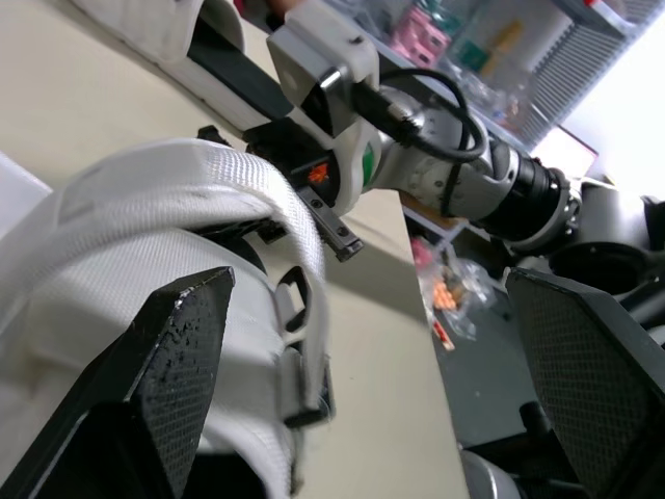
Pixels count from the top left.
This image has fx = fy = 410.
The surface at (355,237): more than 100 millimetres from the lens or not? yes
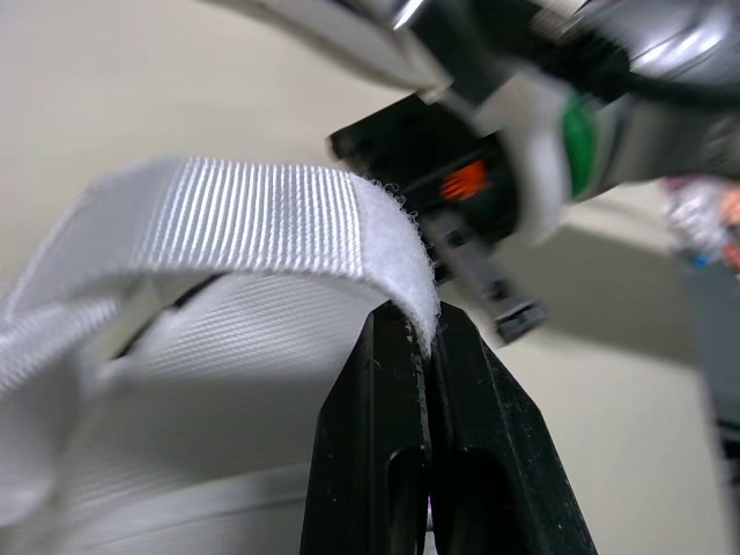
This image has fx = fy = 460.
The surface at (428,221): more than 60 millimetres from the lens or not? yes
